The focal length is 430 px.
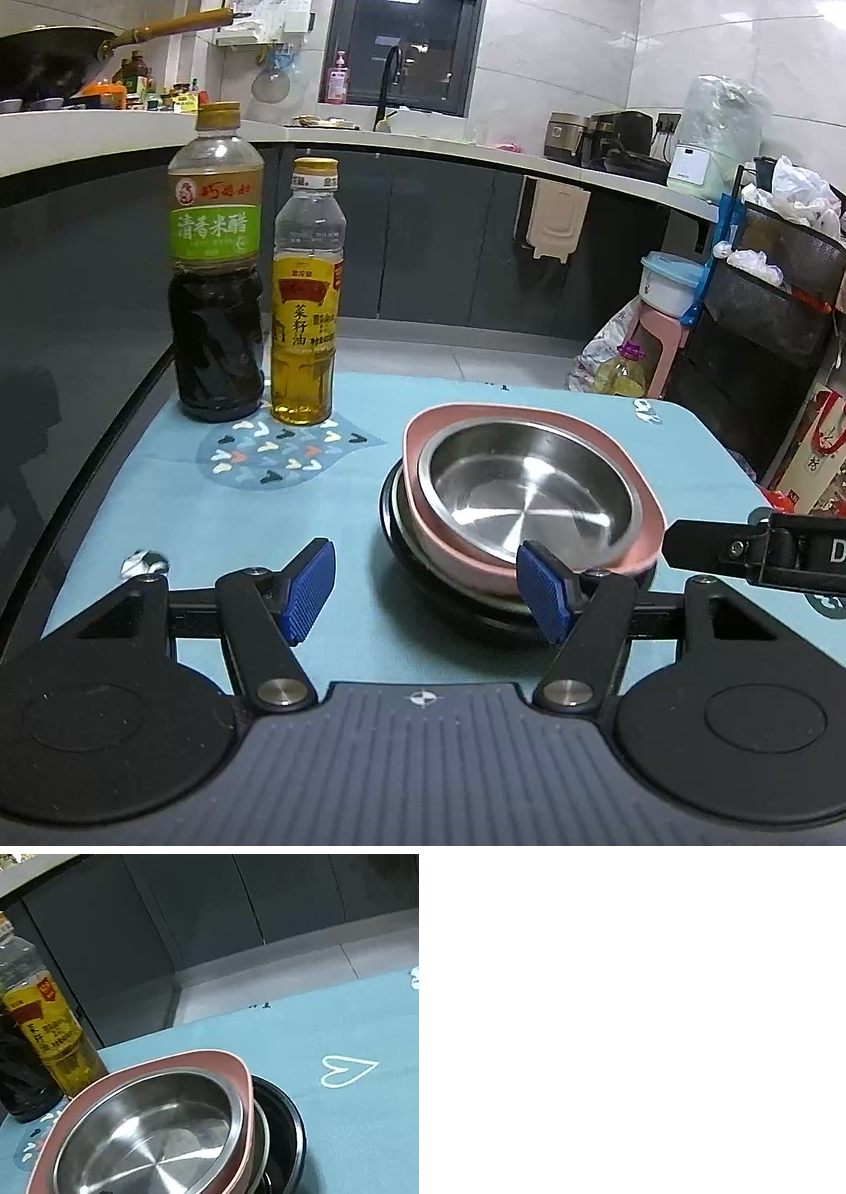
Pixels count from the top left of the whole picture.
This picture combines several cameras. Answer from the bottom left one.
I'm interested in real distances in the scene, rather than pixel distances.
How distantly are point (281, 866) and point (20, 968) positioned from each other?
1372 mm

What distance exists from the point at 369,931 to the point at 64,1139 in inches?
64.81

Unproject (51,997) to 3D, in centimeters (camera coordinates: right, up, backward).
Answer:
(-14.9, 2.9, -39.7)

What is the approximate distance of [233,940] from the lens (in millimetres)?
1735

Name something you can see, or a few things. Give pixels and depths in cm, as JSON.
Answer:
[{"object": "steel bowl", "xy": [148, 1154], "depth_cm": 25.1}]

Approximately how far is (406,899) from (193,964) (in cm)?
91.1

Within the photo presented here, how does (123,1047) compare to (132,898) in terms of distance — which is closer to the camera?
(123,1047)

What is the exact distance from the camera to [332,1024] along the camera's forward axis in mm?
403

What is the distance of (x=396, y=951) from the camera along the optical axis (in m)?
1.54

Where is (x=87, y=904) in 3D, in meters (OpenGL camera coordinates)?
(-0.339, 0.345, -1.164)

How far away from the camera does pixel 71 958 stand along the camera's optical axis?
3.301ft

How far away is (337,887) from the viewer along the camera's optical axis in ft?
5.18

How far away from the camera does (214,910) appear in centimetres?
167.5

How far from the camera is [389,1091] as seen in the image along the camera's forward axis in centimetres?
30.6

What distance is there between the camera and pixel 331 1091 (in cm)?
33.0

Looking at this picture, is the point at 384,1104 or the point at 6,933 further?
the point at 6,933

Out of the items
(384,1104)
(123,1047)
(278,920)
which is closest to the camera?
(384,1104)

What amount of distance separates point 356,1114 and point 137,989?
3.717ft
